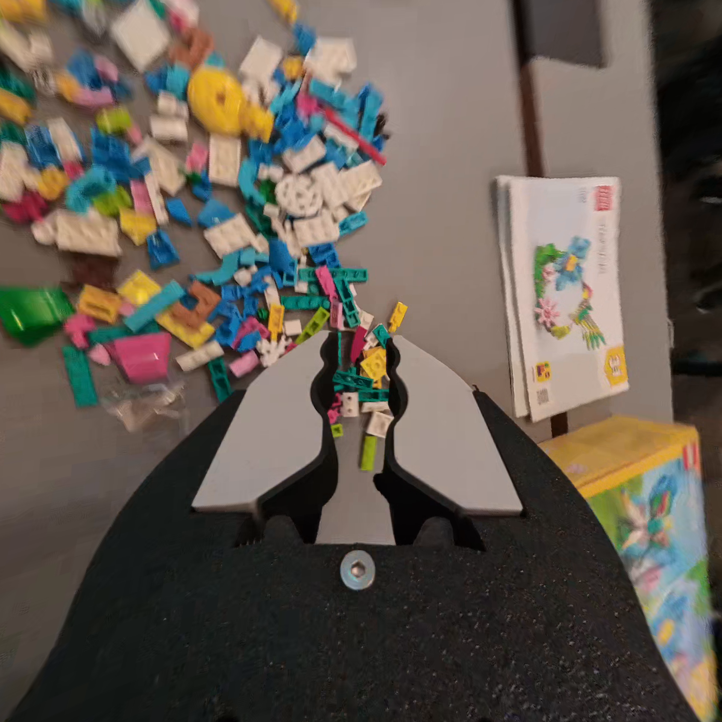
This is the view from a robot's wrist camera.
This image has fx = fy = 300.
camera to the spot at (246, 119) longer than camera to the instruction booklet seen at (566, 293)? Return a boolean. false
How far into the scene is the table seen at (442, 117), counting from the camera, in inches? around 8.9in
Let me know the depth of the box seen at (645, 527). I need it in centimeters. around 22.2cm
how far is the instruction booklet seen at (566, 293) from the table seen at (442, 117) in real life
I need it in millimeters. around 176mm
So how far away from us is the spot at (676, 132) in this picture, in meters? around 1.234m
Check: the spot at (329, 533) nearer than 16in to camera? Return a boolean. true
